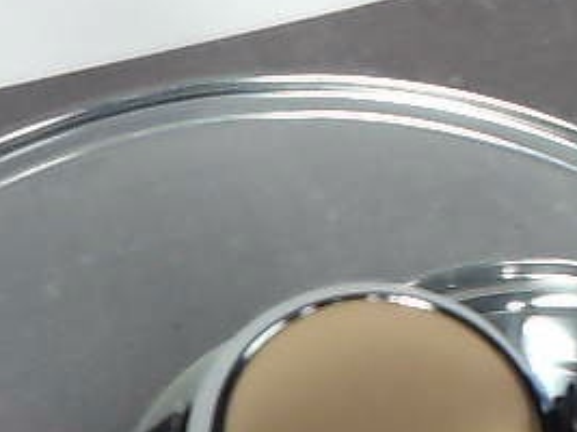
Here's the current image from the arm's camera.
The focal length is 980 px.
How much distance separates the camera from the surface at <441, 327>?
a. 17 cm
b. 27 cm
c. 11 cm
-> c
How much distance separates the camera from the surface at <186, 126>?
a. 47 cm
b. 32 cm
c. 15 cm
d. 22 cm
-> d
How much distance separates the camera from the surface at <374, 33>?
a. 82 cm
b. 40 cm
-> a
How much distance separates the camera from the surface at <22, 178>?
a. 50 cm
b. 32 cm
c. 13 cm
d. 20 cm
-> d
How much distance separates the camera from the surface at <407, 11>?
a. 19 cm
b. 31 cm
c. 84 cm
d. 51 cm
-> c
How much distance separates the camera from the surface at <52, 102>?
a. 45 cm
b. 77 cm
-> b
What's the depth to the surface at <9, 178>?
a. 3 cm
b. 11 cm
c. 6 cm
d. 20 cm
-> d
